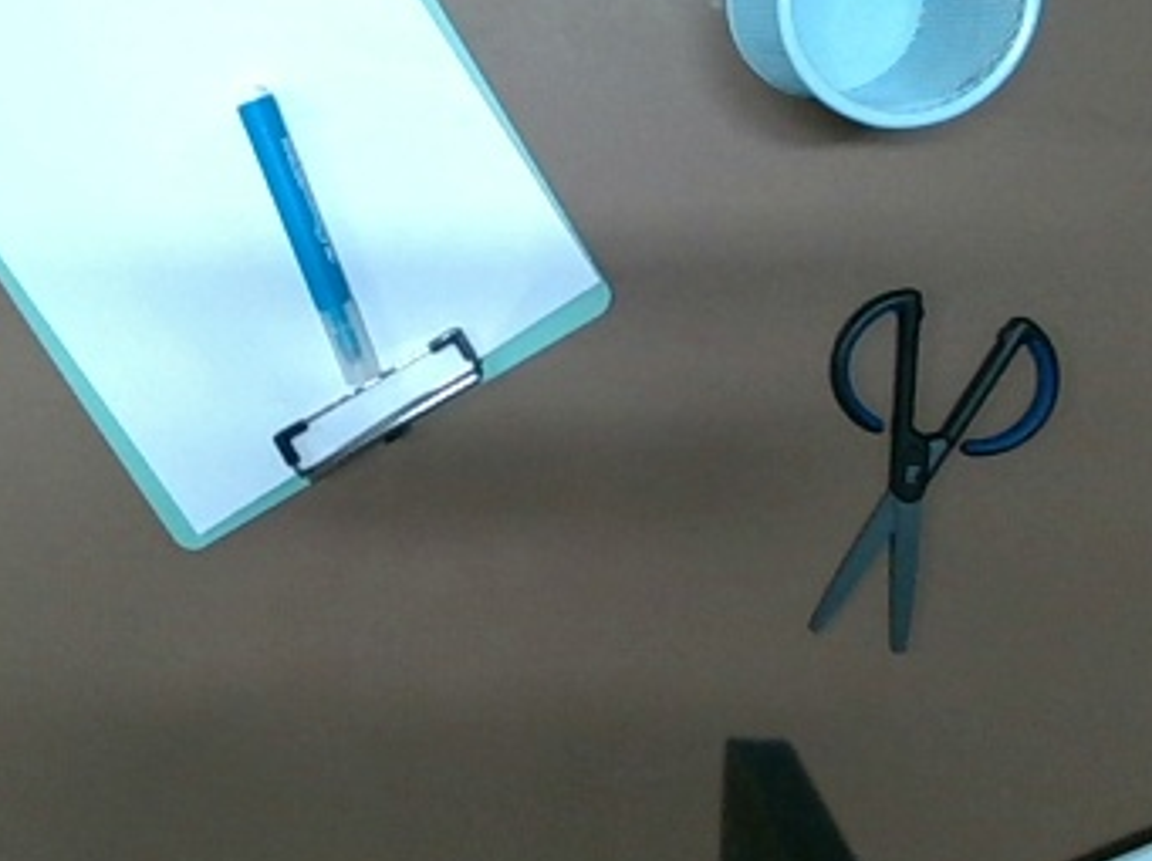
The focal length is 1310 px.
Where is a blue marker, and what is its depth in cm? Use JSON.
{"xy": [268, 129], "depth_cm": 53.8}
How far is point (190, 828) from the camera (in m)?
0.611
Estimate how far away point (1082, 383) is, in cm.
56.5
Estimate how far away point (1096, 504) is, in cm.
57.4
